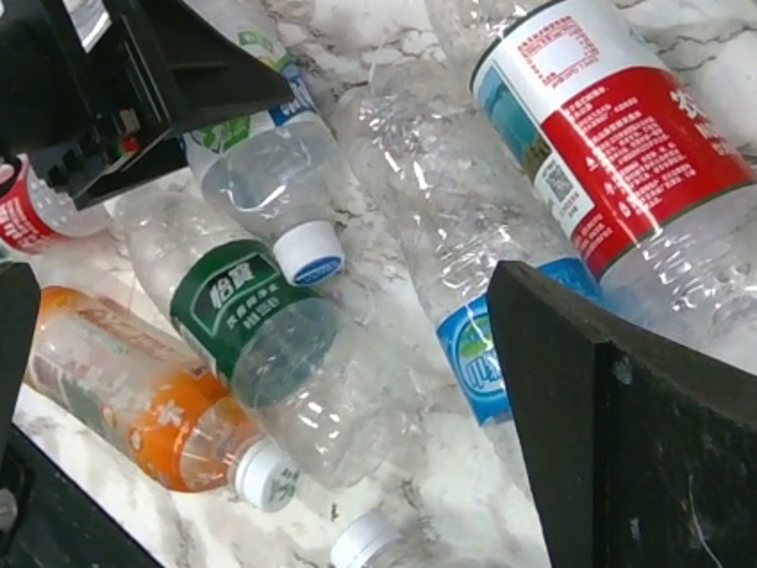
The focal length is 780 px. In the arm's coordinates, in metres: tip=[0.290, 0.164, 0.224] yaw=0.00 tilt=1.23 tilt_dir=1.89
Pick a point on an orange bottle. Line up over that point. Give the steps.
Orange bottle: at (122, 374)
Spot straight below the gripper: (623, 313)
Gap right in the picture ≈ -0.240 m
Gap up in the picture ≈ -0.023 m
Picture right, in the arm's axes = (cos(yaw), sin(yaw)) = (cos(0.00), sin(0.00)) = (1.000, 0.000)
Picture up, in the arm's axes = (-sin(yaw), cos(yaw)) = (0.000, 1.000)
Move = gap right * picture right + gap up * picture up = -0.240 * (1.000, 0.000) + (-0.023) * (0.000, 1.000) = (-0.240, -0.023) m
New position = tip + move = (0.290, 0.164) + (-0.240, -0.023) = (0.050, 0.141) m
Distance to move = sqrt((-0.240)^2 + (-0.023)^2) = 0.241 m
Lined up before the move (within 0.02 m)? 0.241 >= 0.02, so no
